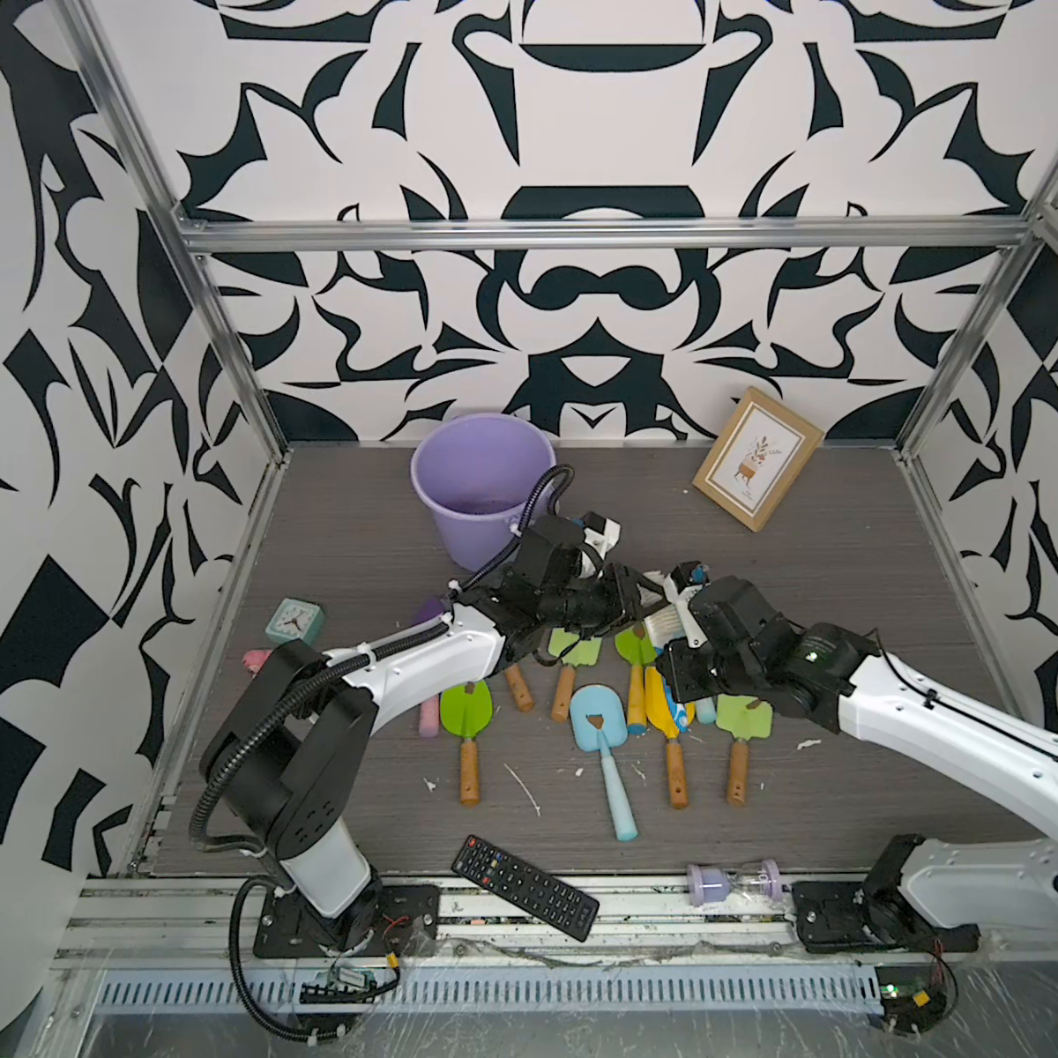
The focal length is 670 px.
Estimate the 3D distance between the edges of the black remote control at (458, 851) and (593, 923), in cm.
17.5
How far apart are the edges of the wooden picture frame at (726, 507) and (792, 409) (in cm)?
18.8
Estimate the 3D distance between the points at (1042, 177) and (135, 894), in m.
1.460
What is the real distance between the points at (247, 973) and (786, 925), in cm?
59.6
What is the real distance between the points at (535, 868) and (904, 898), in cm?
39.0
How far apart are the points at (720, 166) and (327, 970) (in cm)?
106.5
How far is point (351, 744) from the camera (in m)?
0.455
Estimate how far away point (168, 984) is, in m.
0.718
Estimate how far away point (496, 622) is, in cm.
64.2
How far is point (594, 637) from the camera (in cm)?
77.9
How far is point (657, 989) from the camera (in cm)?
71.7
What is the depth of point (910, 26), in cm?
76.2
